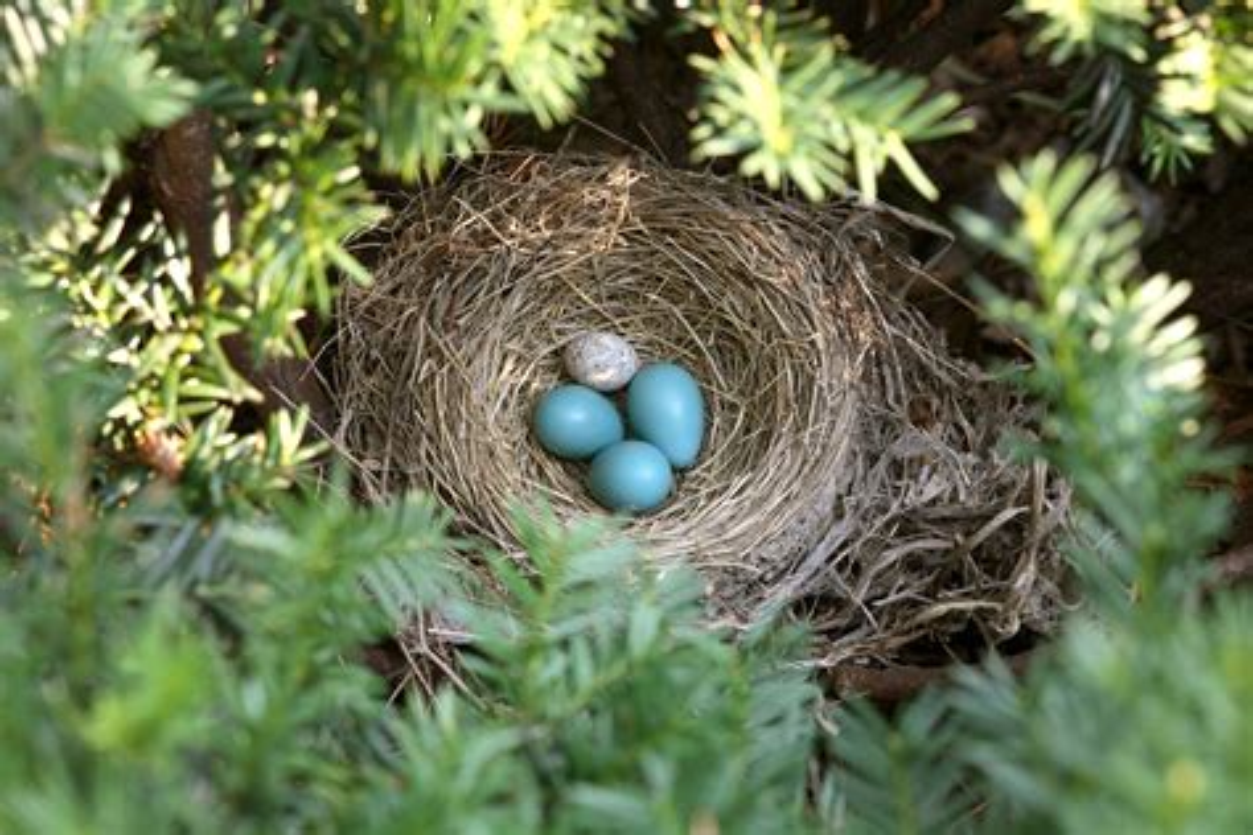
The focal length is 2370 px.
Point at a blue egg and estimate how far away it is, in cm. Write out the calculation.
Location: (667, 410)
Edge pixels: (648, 365), (688, 466)
Size in pixels = sqrt((688 - 648)**2 + (466 - 365)**2) = 109 px
Physical size ~ 2.9 cm
Distance from the camera = focal length * physical size / size in pixels = 2370 * 2.9 / 109 = 63.1 cm
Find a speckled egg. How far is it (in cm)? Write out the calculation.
Location: (601, 360)
Edge pixels: (567, 352), (638, 368)
Size in pixels = sqrt((638 - 567)**2 + (368 - 352)**2) = 73 px
Physical size ~ 2.0 cm
Distance from the camera = focal length * physical size / size in pixels = 2370 * 2.0 / 73 = 64.9 cm
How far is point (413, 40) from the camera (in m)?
0.425
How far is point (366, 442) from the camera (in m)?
0.580
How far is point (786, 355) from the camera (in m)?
0.614
